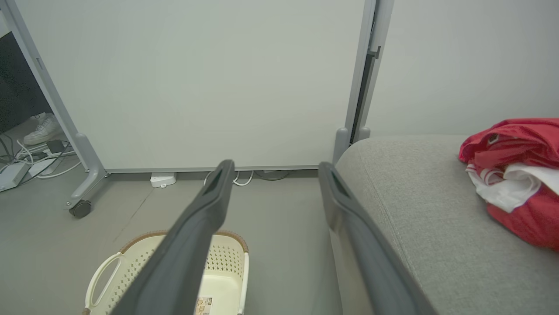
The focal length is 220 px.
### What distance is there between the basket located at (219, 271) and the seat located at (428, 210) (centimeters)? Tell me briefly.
The distance is about 50.1 centimetres.

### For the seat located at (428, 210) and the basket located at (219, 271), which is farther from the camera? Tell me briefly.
Probably the basket.

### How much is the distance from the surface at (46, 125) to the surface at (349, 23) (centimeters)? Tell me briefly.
About 168.5 centimetres apart.

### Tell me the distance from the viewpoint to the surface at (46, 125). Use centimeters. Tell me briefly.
I'd estimate 118.3 centimetres.

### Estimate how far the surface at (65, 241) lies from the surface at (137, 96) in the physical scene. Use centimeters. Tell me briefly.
About 52.2 centimetres.

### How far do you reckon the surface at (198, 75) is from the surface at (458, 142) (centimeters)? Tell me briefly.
Estimated: 68.9 centimetres.

